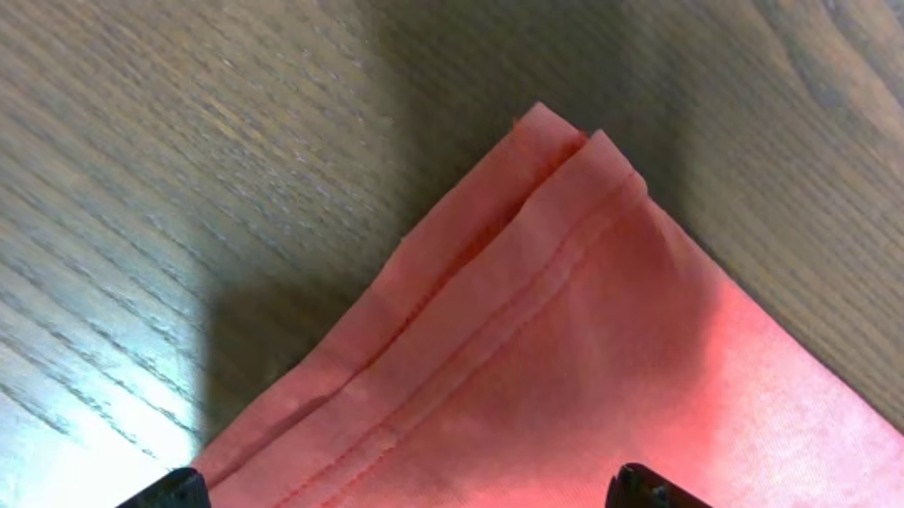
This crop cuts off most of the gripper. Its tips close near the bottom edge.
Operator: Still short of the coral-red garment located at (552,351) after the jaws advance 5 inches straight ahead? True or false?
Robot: False
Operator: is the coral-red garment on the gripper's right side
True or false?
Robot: True
